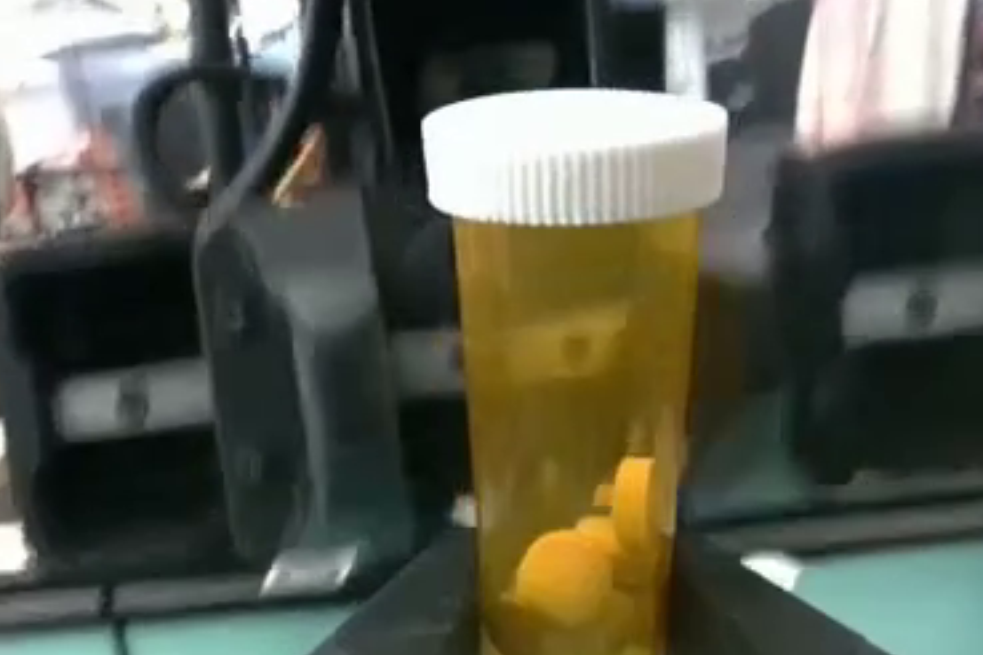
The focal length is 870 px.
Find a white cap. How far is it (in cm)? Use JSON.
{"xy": [547, 158], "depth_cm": 7.1}
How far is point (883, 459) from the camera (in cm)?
16.0
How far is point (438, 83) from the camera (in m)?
0.166
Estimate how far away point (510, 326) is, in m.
0.080
